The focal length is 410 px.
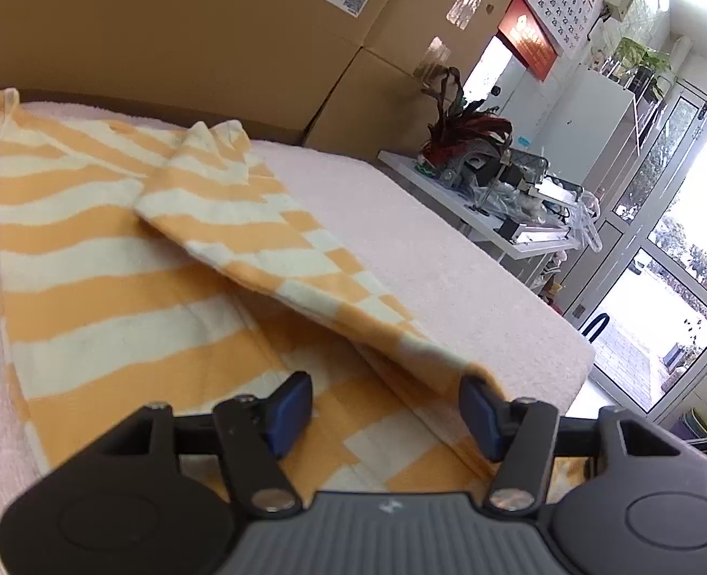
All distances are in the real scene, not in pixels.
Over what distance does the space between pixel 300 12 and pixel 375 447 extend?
429 mm

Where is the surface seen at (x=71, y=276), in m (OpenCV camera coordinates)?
(-0.125, -0.004, 0.148)

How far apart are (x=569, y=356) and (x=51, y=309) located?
15.19 inches

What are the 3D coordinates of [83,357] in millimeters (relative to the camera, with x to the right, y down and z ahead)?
(-100, 25, 124)

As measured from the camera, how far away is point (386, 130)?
2.070 ft

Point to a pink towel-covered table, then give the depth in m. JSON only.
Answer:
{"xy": [436, 246], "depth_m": 0.402}

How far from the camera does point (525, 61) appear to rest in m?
0.773

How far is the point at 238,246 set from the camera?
199mm

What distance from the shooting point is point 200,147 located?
291 millimetres

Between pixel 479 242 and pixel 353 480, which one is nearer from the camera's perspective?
pixel 353 480

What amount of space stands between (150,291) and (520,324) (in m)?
0.301

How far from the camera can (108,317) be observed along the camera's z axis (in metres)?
0.144

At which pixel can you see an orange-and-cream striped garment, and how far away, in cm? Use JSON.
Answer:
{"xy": [126, 268], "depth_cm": 17.0}

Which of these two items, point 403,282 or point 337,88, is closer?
point 403,282

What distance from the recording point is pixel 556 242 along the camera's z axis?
78.1 cm

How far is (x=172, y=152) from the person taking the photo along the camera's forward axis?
29.9 cm

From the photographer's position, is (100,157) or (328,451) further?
(100,157)

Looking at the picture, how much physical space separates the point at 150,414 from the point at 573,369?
1.126 feet

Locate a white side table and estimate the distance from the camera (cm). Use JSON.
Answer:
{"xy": [482, 222], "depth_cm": 57.0}

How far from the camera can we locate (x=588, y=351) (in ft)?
1.211
